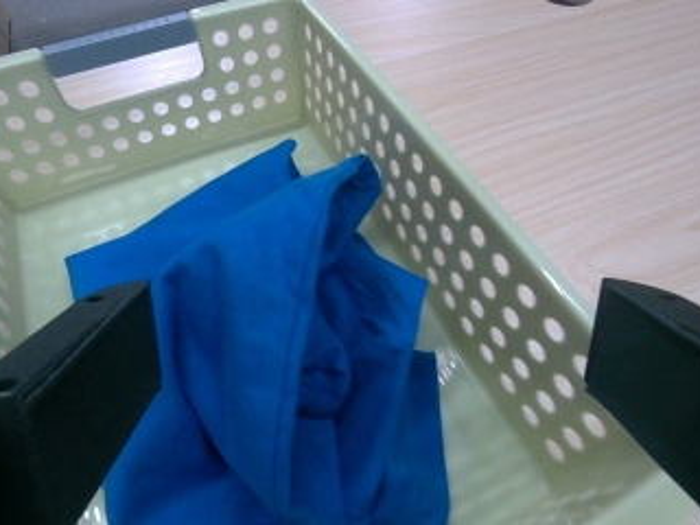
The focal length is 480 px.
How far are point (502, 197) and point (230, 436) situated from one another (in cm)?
21.2

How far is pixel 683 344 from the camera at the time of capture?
7.2 cm

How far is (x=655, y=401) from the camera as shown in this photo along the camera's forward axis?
7.8 centimetres

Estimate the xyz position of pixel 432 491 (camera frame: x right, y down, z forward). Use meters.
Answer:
(0.033, 0.091, 0.190)

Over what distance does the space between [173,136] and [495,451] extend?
25.5 centimetres

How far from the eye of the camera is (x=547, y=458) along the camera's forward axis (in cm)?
19.3

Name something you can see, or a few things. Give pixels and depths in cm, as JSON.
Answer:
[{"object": "grey handle", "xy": [123, 42], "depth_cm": 24.9}, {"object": "basket", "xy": [482, 263], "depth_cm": 18.9}]

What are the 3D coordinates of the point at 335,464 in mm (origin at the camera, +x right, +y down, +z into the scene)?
(-6, 77, 180)

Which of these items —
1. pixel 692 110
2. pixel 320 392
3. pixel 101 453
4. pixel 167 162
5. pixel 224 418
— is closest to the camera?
pixel 101 453

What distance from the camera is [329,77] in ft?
0.881

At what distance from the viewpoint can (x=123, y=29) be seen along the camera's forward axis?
0.249 meters

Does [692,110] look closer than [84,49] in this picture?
No

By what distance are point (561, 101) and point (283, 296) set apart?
0.931 feet

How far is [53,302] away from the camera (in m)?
0.244

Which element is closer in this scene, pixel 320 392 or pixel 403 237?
pixel 320 392

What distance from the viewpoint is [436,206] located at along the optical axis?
0.208m

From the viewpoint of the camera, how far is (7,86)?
236 mm

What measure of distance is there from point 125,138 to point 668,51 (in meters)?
0.411
